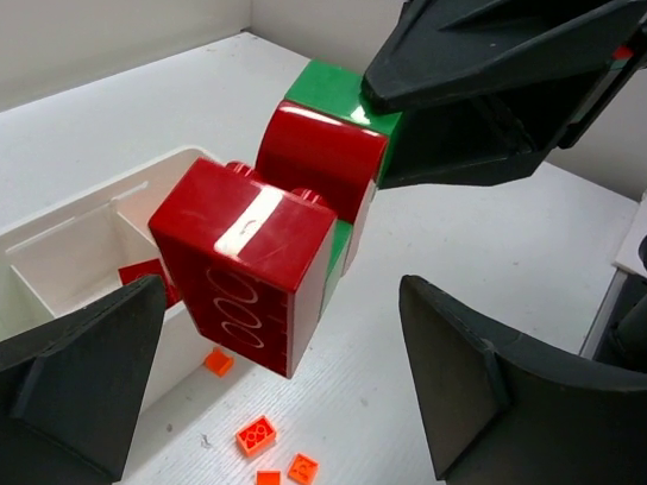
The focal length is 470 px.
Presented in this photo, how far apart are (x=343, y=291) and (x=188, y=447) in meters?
0.186

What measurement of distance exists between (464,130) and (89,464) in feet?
0.529

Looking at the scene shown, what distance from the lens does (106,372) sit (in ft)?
0.348

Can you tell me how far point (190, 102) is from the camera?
0.645 m

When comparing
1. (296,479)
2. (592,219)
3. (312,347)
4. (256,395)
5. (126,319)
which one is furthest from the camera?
(592,219)

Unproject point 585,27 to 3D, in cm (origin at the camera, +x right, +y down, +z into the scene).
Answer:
(7.3, -6.0, 13.1)

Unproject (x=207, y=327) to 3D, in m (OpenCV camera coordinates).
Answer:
(-0.032, 0.023, 0.126)

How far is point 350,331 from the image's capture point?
15.87 inches

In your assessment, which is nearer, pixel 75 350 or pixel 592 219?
pixel 75 350

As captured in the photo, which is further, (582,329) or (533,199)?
(533,199)

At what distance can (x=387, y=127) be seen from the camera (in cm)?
12.7

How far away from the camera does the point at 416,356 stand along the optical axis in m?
0.139

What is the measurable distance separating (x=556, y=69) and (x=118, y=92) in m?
0.639

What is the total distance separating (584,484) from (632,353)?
41.0 centimetres

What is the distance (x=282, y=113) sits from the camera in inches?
4.97

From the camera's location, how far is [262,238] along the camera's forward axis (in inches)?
3.54

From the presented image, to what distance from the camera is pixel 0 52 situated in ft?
1.860

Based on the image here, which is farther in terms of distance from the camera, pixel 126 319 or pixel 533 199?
pixel 533 199

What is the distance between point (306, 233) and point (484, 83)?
0.080m

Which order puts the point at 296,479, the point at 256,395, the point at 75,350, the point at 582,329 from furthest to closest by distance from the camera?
the point at 582,329 → the point at 256,395 → the point at 296,479 → the point at 75,350

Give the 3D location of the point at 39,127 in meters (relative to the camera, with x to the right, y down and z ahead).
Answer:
(-0.355, -0.144, 0.561)

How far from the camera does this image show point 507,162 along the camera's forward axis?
0.599ft

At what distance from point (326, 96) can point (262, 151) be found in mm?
24
